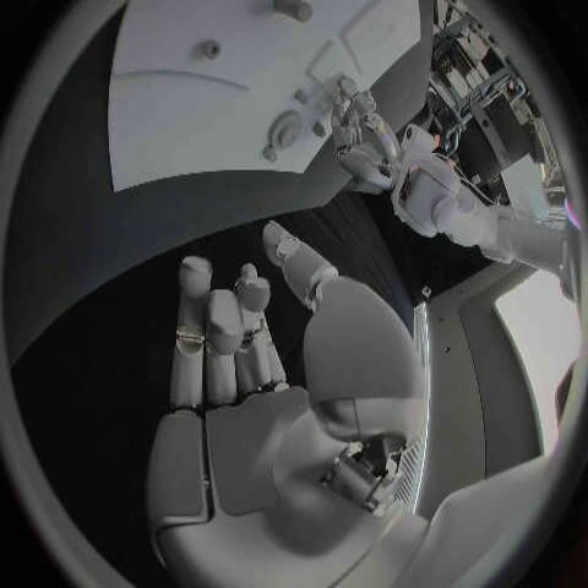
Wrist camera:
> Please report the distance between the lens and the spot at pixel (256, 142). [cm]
21.0
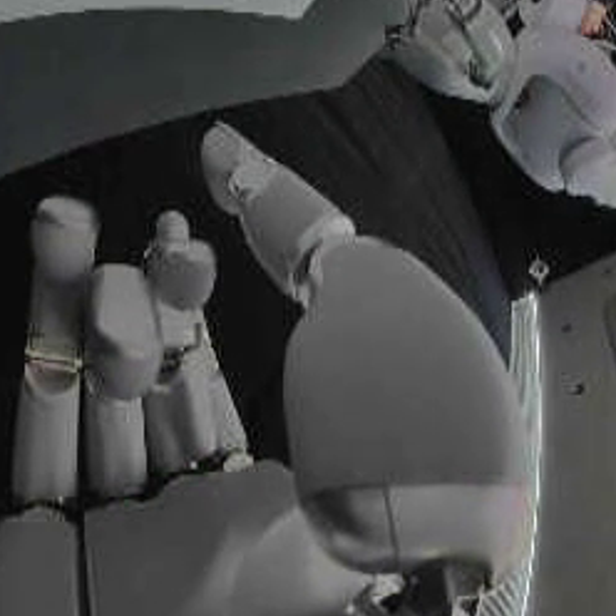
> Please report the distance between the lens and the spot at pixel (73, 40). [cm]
16.1
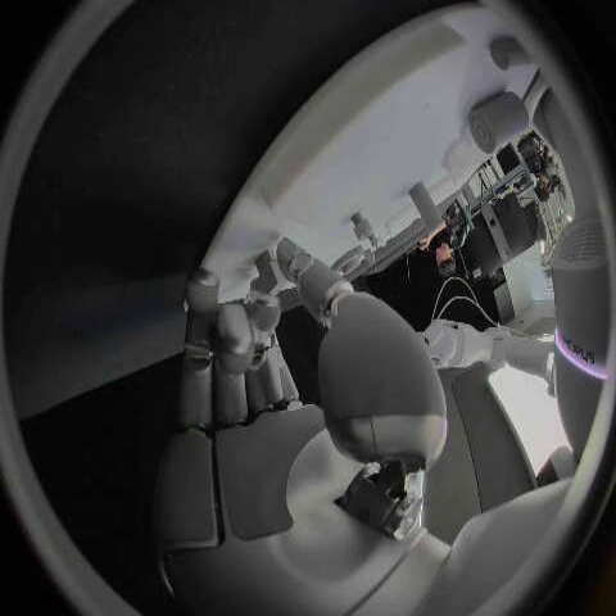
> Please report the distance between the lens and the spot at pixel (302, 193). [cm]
7.0
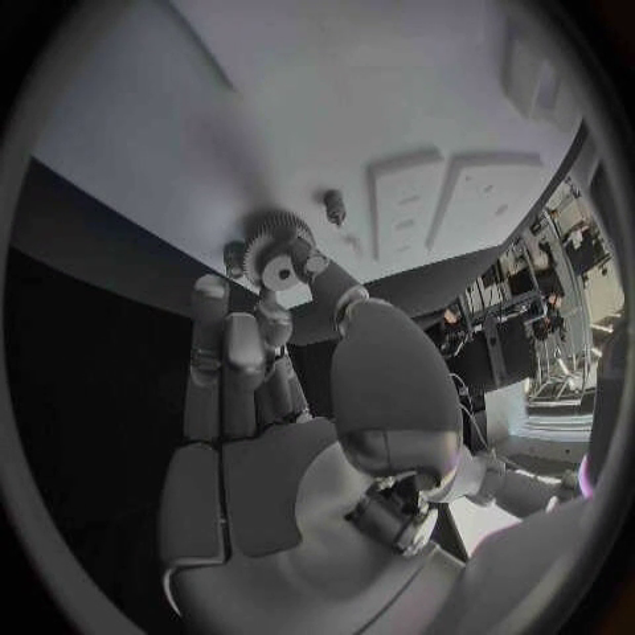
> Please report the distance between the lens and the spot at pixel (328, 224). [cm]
14.0
